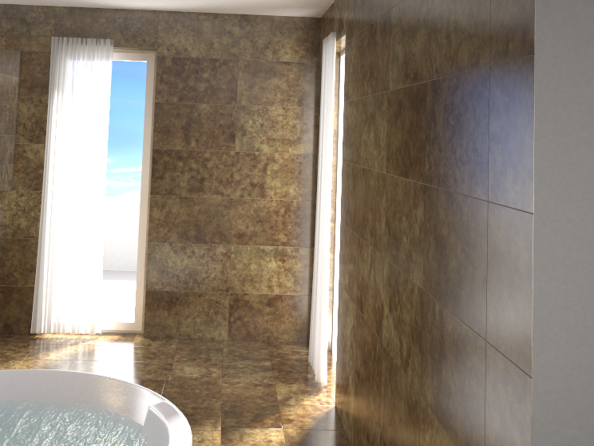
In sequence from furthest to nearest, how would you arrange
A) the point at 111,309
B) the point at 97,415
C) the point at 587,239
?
the point at 111,309 → the point at 97,415 → the point at 587,239

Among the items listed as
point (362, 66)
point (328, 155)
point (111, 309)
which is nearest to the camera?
point (362, 66)

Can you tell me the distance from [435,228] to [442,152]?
26cm

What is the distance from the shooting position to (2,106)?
5.09 meters

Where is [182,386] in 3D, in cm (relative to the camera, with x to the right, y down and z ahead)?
(-66, 91, 417)

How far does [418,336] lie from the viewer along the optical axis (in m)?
2.55

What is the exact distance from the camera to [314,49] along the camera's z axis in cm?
527

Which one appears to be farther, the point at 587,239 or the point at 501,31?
the point at 501,31

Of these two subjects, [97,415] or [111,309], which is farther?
[111,309]

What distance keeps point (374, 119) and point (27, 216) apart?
3142mm

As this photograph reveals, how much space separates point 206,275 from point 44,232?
126 cm

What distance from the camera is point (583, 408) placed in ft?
5.48

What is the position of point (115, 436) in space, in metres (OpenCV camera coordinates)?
(-0.90, 1.02, 3.61)

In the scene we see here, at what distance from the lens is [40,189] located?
5.21 meters

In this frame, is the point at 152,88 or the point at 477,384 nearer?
the point at 477,384

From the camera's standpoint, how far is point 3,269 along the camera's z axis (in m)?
5.26

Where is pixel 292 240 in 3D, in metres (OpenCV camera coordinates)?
(-0.04, 0.13, 5.45)

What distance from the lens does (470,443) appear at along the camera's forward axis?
2.06 metres

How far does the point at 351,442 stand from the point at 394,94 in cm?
188

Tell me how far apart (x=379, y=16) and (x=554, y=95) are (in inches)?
67.8

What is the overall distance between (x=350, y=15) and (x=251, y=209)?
1934mm

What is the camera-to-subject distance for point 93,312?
531 cm

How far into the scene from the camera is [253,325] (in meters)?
5.50
